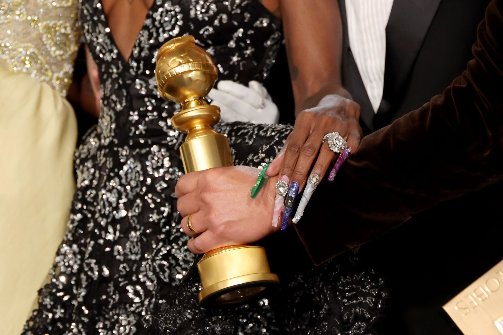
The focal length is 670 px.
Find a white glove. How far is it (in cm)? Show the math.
Position in the image: (244, 102)
Endpoints: (209, 92), (279, 113)
Apparent size = √((279 - 209)² + (113 - 92)²) = 73 px
Real size ≈ 10.3 cm
Distance from the camera = focal length × real size / apparent size = 670 × 10.3 / 73 = 94.5 cm
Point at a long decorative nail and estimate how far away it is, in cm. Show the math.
Position in the image: (279, 198)
Endpoints: (274, 226), (284, 175)
Apparent size = √((284 - 274)² + (226 - 175)²) = 52 px
Real size ≈ 5.3 cm
Distance from the camera = focal length × real size / apparent size = 670 × 5.3 / 52 = 68.3 cm
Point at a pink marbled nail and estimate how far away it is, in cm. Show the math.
Position in the image: (339, 163)
Endpoints: (328, 180), (349, 147)
Apparent size = √((349 - 328)² + (180 - 147)²) = 39 px
Real size ≈ 4.1 cm
Distance from the camera = focal length × real size / apparent size = 670 × 4.1 / 39 = 70.4 cm
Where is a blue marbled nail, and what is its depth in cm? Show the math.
Position in the image: (289, 203)
Endpoints: (283, 230), (295, 181)
Apparent size = √((295 - 283)² + (230 - 181)²) = 50 px
Real size ≈ 5.1 cm
Distance from the camera = focal length × real size / apparent size = 670 × 5.1 / 50 = 68.3 cm
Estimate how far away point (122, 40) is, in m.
0.949
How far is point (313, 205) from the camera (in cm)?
69.9
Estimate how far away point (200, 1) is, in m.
0.925
